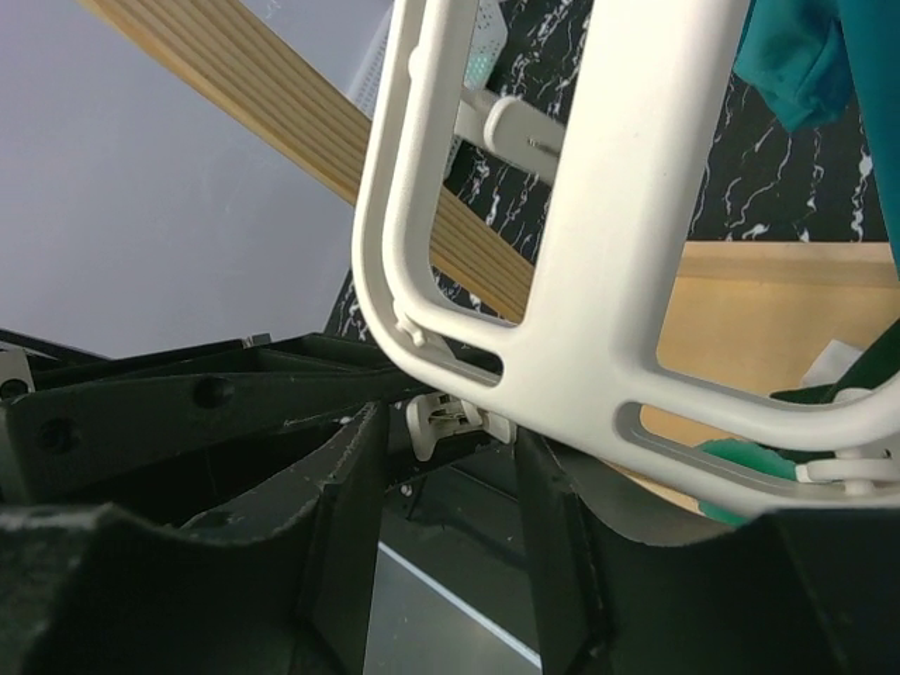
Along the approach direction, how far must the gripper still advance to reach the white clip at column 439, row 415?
0.007 meters.

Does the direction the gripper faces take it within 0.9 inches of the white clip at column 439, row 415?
Yes.

